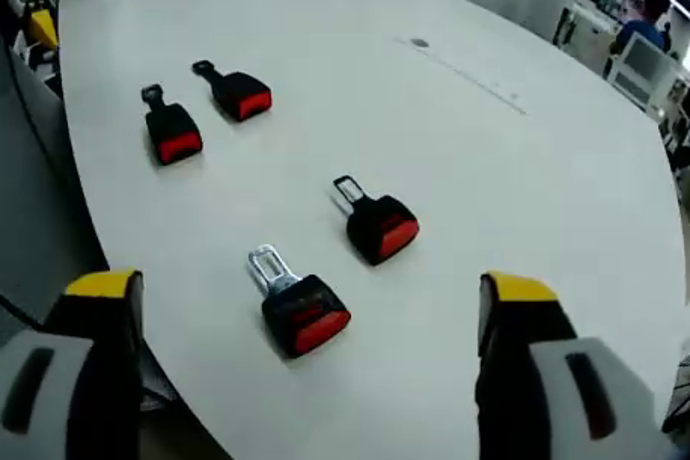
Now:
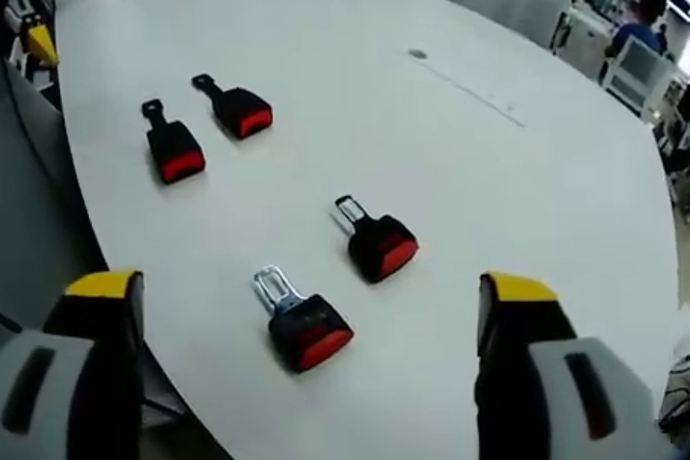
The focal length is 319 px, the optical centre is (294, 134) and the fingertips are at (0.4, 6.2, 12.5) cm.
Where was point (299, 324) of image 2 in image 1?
[294, 305]
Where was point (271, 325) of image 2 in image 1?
[265, 306]
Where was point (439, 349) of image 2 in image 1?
[439, 333]
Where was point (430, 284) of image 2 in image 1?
[429, 267]
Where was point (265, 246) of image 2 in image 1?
[261, 226]
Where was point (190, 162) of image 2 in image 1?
[187, 143]
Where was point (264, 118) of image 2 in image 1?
[263, 101]
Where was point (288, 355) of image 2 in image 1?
[282, 338]
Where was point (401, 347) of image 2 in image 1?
[400, 331]
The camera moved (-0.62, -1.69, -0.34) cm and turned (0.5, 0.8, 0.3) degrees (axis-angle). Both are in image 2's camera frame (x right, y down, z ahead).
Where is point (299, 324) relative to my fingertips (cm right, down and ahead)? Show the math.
In image 1: (294, 305)
Lens distortion: too large to triangulate
Depth: about 19.6 cm
Right of the camera: about 0.4 cm
Down from the camera: about 13.4 cm
From the fingertips = (right, down, depth) - fingertips = (0.4, 13.4, 19.6) - (0.4, 6.2, 12.5) = (0.0, 7.2, 7.1) cm
Would the fingertips close on that exact spot? no
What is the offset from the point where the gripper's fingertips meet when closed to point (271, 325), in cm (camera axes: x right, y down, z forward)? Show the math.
In image 1: (265, 306)
Lens distortion: too large to triangulate
Depth: about 20.3 cm
Right of the camera: about -1.6 cm
Down from the camera: about 13.9 cm
From the fingertips = (right, down, depth) - fingertips = (-1.6, 13.9, 20.3) - (0.4, 6.2, 12.5) = (-2.0, 7.7, 7.8) cm
Would the fingertips close on that exact spot? no
